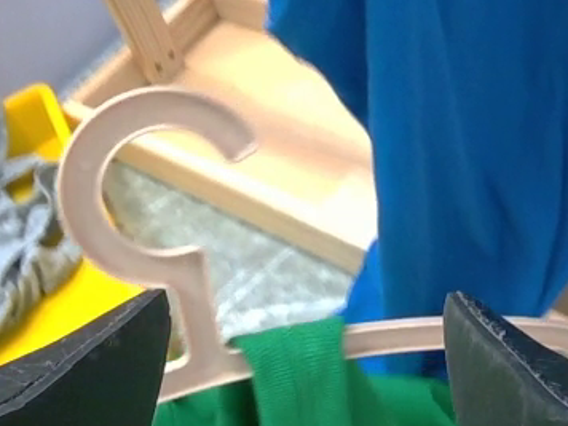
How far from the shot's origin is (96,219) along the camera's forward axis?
231mm

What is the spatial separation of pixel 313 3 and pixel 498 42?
0.111m

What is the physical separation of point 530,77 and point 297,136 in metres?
0.300

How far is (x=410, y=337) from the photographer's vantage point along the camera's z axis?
11.26 inches

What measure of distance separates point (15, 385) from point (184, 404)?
1.197ft

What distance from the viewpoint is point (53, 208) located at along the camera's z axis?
0.596 m

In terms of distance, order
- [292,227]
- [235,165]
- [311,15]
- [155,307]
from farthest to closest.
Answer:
[235,165], [292,227], [311,15], [155,307]

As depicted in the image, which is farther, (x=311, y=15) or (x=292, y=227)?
(x=292, y=227)

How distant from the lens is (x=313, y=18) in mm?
270

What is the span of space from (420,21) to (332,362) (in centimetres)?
15.1

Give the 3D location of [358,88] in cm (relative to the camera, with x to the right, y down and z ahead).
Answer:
(3.6, -6.1, 30.7)

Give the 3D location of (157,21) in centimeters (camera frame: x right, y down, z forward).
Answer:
(-13.3, -20.2, 67.7)

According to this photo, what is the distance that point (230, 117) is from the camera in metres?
0.236

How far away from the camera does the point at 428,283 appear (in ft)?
1.162

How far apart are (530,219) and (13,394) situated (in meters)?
0.359

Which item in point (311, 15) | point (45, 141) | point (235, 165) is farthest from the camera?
point (45, 141)

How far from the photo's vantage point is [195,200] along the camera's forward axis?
607mm

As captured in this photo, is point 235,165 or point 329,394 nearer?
point 329,394

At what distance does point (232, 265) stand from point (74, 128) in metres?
0.241

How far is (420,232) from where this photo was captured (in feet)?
1.088

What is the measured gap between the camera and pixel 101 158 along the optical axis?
22.6cm

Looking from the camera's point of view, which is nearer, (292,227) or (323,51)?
(323,51)

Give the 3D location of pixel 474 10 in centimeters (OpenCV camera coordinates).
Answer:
(9.1, -9.6, 29.5)
